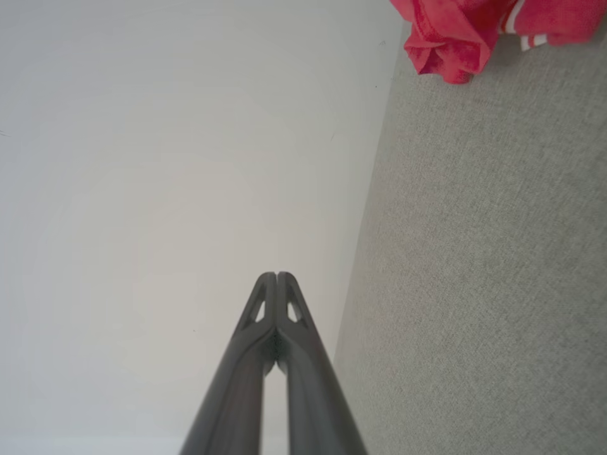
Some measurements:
Prompt: Please tell me the depth of pixel <443, 354> as seen from the camera. Report lengths in mm. Number only.
Response: 223

Prompt: What's the camera's distance to pixel <255, 60>, in mm? Number only.
Response: 487

Prompt: What's the distance from my viewpoint to pixel <214, 16>, in mm? Number only.
Response: 445

Prompt: Please report the distance between the lens and pixel <345, 151>. Report lengths in mm. Number only.
Response: 589

Prompt: Check if pixel <234, 195> is closer to camera than pixel <528, 220>. Yes or no?
Response: No.

Prompt: Please report the distance between the lens and pixel <0, 377>. Report lengths in mm. Number only.
Response: 636

